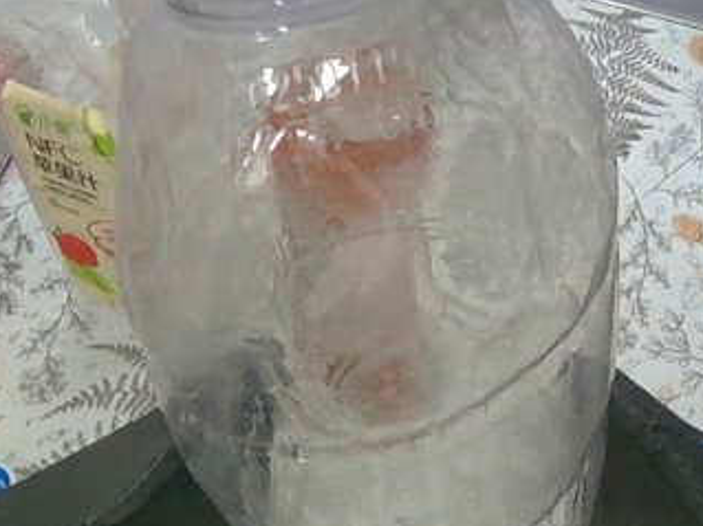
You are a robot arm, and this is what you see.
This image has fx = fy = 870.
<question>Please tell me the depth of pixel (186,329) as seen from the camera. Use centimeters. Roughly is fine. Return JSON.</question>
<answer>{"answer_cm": 8}</answer>
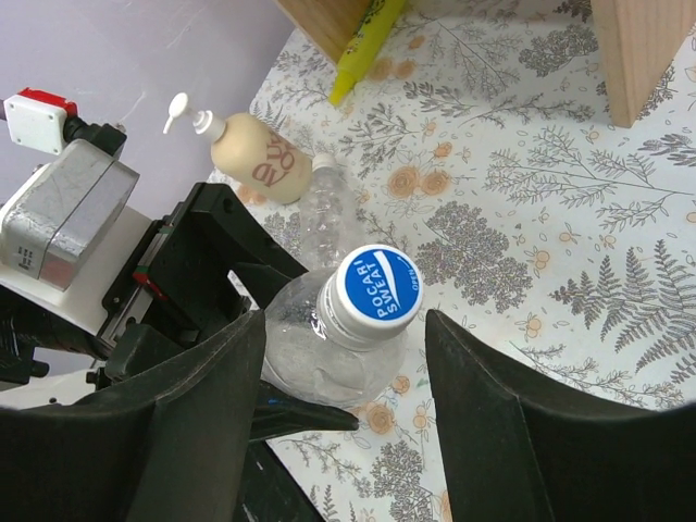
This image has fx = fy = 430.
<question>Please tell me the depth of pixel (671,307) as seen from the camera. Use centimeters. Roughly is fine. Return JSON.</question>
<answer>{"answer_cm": 31}</answer>
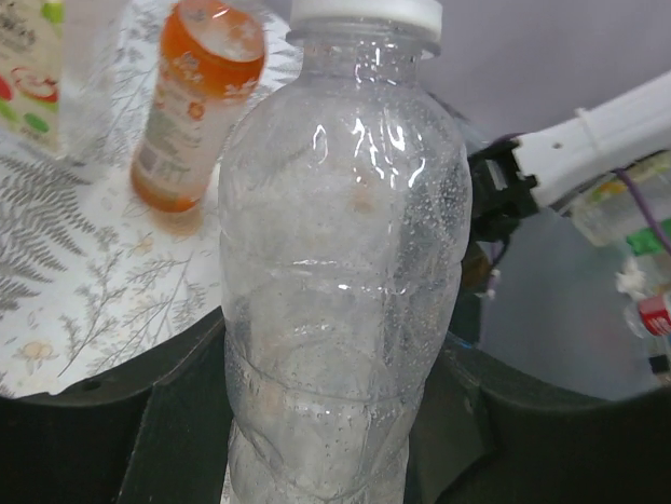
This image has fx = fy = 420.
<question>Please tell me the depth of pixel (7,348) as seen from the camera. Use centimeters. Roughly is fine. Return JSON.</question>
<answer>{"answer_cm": 27}</answer>
